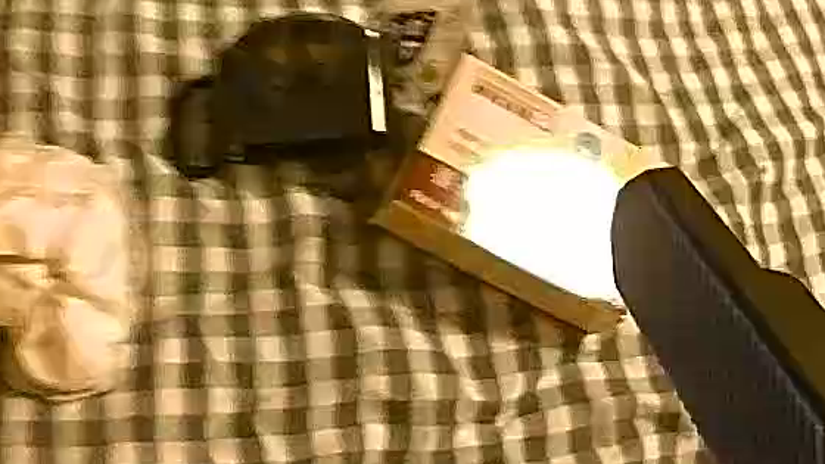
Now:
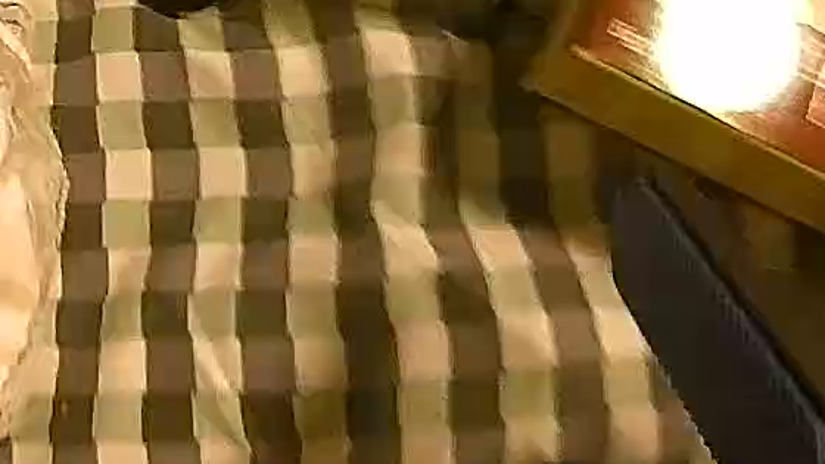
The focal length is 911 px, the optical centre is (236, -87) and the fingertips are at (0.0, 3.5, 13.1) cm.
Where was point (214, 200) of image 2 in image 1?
[212, 273]
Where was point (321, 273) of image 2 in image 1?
[269, 306]
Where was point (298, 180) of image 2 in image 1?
[255, 264]
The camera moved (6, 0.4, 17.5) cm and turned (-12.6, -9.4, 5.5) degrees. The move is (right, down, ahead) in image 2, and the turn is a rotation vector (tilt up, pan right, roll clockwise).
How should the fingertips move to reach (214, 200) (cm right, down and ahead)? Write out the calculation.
Same point in image 1: (212, 273)
Lens distortion: significant, but it mostly cancels in the depth
Without the rotation = (212, 273) rotated by (12.6, 9.4, -5.5) degrees = (383, 53)
Parallax in x = 383 - 214 = 169 px
Pixels from centre = 383 - 236 = 147 px
Depth = (focal length × move right - pixels from centre × move ahead) / parallax = (911 × 6 - 147 × 17.5) / 169 = (5466 - 2572.5) / 169 = 2893.5 / 169 = 17.1 cm
Right of the camera ≈ -0.4 cm
Down from the camera ≈ 5.6 cm
From the fingertips = (right, down, depth) - fingertips = (-0.4, 5.6, 17.1) - (0.0, 3.5, 13.1) = (-0.4, 2.1, 4.0) cm
If I closed now, would that point be between the fingertips? no
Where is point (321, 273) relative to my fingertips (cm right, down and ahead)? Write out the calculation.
Same point in image 1: (269, 306)
Lens distortion: too large to triangulate
Depth ≈ 15.6 cm
Right of the camera ≈ 1.6 cm
Down from the camera ≈ 6.5 cm
From the fingertips = (right, down, depth) - fingertips = (1.6, 6.5, 15.6) - (0.0, 3.5, 13.1) = (1.6, 3.0, 2.5) cm
If I closed now, would that point be between the fingertips? no
